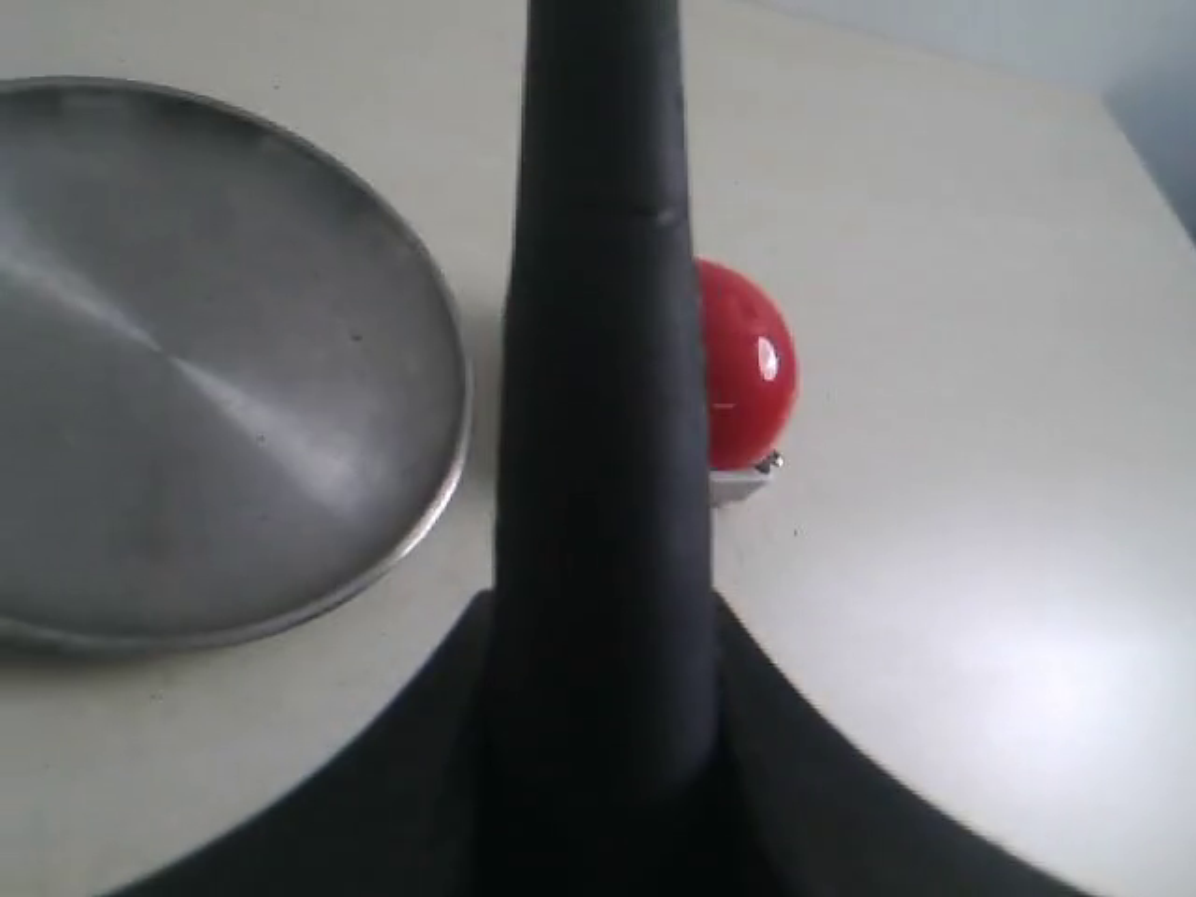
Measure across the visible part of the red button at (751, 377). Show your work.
Actual size ~ 6.9 cm
Endpoints: (745, 280), (757, 462)
Size in pixels = sqrt((757 - 745)**2 + (462 - 280)**2) = 182 px
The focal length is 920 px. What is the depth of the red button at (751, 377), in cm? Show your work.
Depth = focal length * actual size / size in pixels = 920 * 6.9 / 182 = 34.9 cm
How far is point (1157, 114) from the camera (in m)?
0.906
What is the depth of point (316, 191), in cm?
35.0
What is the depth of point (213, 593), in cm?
27.0
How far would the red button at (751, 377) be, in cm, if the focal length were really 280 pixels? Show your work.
Depth = focal length * actual size / size in pixels = 280 * 6.9 / 182 = 10.6 cm
